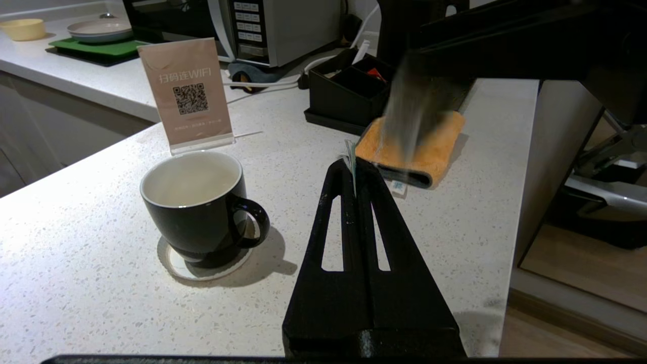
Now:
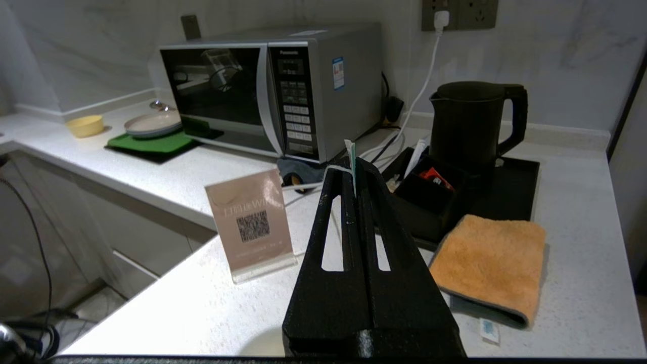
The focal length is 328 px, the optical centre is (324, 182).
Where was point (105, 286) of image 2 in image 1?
hidden
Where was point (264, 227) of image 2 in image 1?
[202, 102]
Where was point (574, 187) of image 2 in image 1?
[503, 97]
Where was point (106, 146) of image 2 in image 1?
[48, 49]
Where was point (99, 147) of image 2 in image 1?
[40, 50]
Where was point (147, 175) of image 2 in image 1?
[93, 74]
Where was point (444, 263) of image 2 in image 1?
[370, 142]
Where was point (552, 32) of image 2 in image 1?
out of view
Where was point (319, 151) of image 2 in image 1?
[269, 56]
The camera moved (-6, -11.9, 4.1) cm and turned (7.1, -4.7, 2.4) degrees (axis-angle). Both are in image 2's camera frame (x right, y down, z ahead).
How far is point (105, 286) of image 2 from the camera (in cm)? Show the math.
In image 1: hidden, so can't triangulate
Depth by eye ≈ 149.2 cm
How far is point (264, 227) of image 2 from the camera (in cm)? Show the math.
In image 1: (202, 102)
Lens distortion: small
Corrected for the turn = (202, 102) rotated by (-7.1, 4.7, -2.4) degrees = (232, 150)
Shift in y = 150 − 227 = -77 px
Pixels from centre = 150 − 182 = -32 px
Depth = (focal length × move down − pixels from centre × move ahead) ÷ shift = (328 × (-11.9) − (-32) × 4.1) ÷ (-77) = (-3903.2 − (-131.2)) ÷ (-77) = -3772 ÷ (-77) = 49.0 cm
